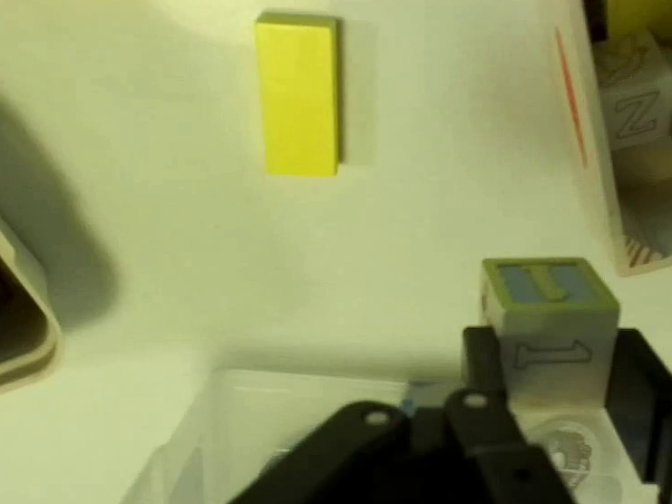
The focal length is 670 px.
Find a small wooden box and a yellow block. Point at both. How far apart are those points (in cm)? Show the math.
Small wooden box: at (599, 185), depth: about 23.5 cm
Yellow block: at (298, 99), depth: about 25.9 cm
Offset across the image: about 11.7 cm
Depth offset = 25.9 - 23.5 = 2.4 cm
Total distance = sqrt(offset across the image^2 + depth offset^2) = sqrt(11.7^2 + 2.4^2) = 11.9 cm
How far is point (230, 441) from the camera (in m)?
0.379
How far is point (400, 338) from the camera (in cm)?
34.6
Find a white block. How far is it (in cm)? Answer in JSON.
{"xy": [555, 338], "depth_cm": 15.9}
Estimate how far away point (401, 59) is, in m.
0.265
